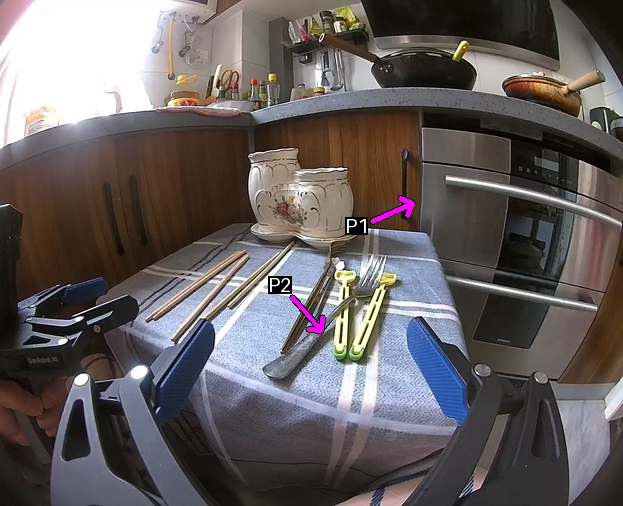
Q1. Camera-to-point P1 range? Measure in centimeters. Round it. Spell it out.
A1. forty-eight centimetres

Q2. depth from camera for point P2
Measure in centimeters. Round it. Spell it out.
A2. nineteen centimetres

